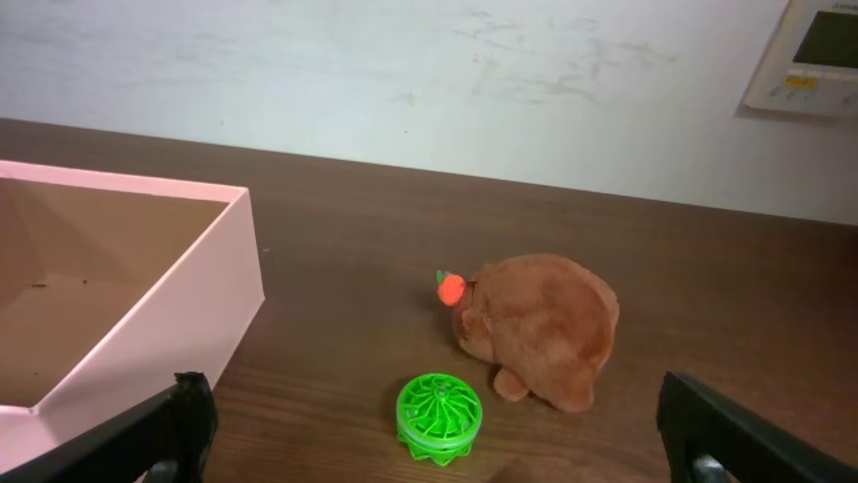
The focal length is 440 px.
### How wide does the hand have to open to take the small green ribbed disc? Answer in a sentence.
Width-wise, the small green ribbed disc comes in at 49 millimetres.

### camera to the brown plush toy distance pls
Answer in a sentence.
The z-distance from the camera to the brown plush toy is 277 millimetres.

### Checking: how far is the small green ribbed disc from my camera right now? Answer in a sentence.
The distance between the lens and the small green ribbed disc is 256 millimetres.

